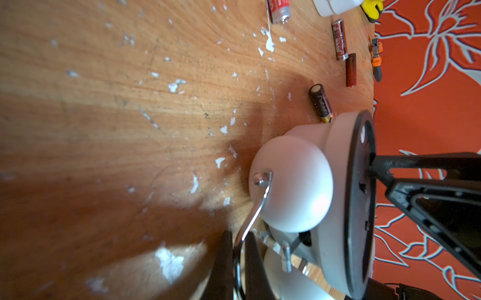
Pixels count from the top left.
Would the red battery at [279, 9] remain out ahead of the end effector after it moves 10cm forward? (yes/no) Answer: No
Vertically, in the gripper's view, how far is the thin metal handle at [263, 179] from the jaws' center line, in cm? No need to be exact. Answer: 3cm up
Find the left/right offset of the thin metal handle at [263, 179] relative to the tips of the gripper. (Unit: cm) No need to be exact. Answer: 1cm right
Which way, and how far, should the hand shift sideways to be centered on the small brown cylinder at [351, 72], in cm? No need to be exact. Answer: 18cm right
Does the red battery at [279, 9] lie left or right of the jaws? Answer: Right
How far is it, along the gripper's heading, from the fingertips to the thin metal handle at [263, 179], in cm? No need to be exact. Answer: 1cm
In the gripper's camera frame: up or down to point at the small brown cylinder at [351, 72]? Answer: Up
